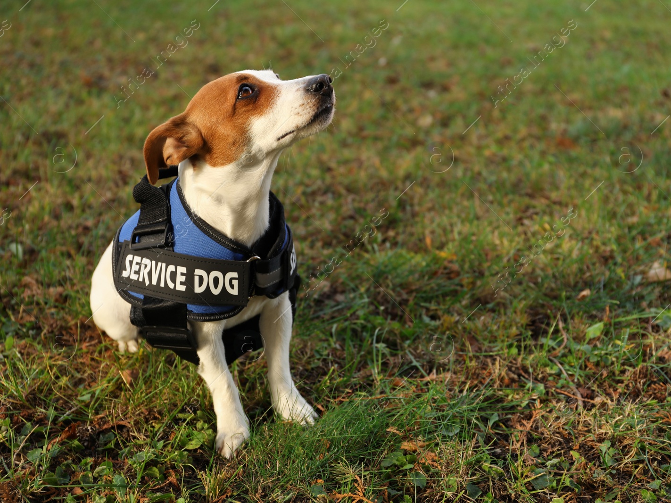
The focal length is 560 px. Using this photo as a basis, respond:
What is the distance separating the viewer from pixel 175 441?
2399mm

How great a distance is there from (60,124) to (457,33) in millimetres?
5538

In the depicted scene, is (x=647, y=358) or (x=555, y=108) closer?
(x=647, y=358)

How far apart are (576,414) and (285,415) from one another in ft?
4.31

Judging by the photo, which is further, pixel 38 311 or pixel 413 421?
pixel 38 311

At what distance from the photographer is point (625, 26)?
8.07 m

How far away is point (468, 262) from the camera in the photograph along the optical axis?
3.45m

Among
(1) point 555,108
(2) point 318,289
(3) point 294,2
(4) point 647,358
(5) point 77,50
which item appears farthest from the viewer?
(3) point 294,2

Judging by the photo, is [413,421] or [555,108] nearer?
[413,421]

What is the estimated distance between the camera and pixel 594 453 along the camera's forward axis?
233 cm

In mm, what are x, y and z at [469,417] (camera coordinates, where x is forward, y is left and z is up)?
(2497, -603, -747)

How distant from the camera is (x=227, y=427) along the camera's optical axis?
95.3 inches

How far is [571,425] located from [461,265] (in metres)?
1.24

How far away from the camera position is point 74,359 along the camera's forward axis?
287 cm

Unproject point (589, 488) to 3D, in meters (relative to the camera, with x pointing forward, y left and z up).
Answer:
(2.19, -1.01, -0.94)

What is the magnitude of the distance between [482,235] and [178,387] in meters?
2.13

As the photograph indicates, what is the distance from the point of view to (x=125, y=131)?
5.19m

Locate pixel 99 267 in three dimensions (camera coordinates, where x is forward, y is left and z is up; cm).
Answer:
(272, 115, -8)

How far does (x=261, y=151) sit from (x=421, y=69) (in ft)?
17.4

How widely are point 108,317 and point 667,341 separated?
2.76 meters

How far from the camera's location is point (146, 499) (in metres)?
2.15

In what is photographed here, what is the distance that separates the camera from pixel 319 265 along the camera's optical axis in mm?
3604

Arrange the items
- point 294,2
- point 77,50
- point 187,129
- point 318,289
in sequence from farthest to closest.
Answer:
point 294,2 > point 77,50 > point 318,289 > point 187,129
